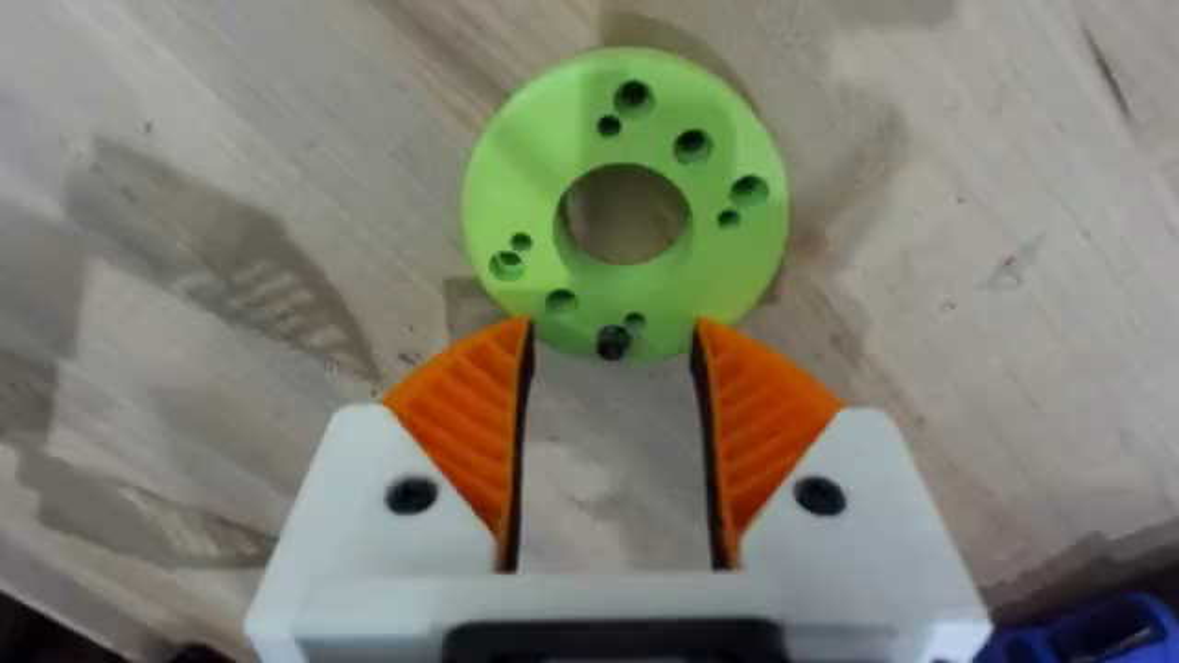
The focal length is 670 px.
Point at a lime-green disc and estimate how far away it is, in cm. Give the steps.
Location: (629, 107)
Endpoints: (484, 288), (761, 126)
Apparent size = sqrt((761 - 484)^2 + (288 - 126)^2) = 321 px
Real size ≈ 8.8 cm
Distance = focal length * real size / apparent size = 670 * 8.8 / 321 = 18.4 cm
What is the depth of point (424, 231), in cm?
20.7
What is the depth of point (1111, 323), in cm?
21.0
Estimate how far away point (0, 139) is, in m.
0.200
